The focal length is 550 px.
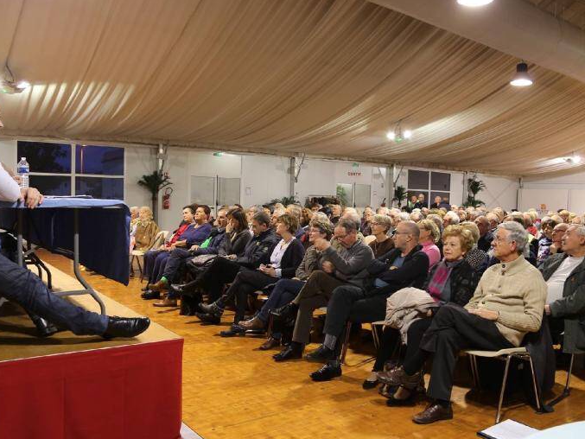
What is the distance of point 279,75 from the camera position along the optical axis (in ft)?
29.4

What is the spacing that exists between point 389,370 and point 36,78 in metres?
7.16

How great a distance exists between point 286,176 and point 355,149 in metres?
2.03

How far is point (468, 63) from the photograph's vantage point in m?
9.04

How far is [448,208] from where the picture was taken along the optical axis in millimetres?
14620

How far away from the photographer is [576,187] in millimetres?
19297

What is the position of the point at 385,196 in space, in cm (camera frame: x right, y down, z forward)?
(295, -72, 1721)

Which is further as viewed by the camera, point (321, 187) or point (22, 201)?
point (321, 187)

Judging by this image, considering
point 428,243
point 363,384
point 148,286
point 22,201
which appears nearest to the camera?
point 22,201

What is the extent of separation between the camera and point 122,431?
2.65 meters

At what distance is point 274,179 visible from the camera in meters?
14.9

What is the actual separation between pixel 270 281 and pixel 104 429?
271 centimetres

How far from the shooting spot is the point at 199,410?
3.31 m

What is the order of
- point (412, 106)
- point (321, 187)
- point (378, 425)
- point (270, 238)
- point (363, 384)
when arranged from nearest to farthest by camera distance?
point (378, 425)
point (363, 384)
point (270, 238)
point (412, 106)
point (321, 187)

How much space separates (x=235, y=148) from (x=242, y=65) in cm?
551

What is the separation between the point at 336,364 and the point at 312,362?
33 cm

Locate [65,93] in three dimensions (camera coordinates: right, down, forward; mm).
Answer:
(-3683, -2042, 9123)

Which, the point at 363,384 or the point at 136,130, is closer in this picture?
the point at 363,384

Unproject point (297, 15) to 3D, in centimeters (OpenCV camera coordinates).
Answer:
(7, -261, 707)

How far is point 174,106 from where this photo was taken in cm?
1023

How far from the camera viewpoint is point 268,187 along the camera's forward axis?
48.5 ft

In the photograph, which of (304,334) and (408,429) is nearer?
(408,429)

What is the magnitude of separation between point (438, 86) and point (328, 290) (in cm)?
685
